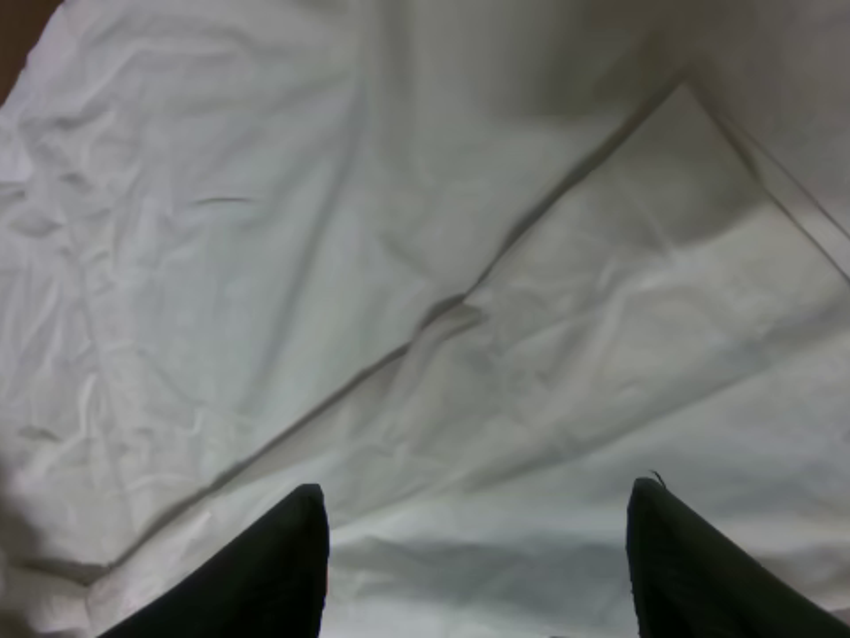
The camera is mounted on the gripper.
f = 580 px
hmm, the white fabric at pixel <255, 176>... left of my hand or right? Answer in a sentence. With respect to the fingers, the white fabric at pixel <255, 176> is located on the left.
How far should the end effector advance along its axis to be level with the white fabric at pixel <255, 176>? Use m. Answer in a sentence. The white fabric at pixel <255, 176> lies ahead of the gripper tips, along the gripper axis, by 0.156 metres.
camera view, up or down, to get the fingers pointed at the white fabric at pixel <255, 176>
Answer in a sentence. For pointing at the white fabric at pixel <255, 176>, the required shift in the wrist image is up.
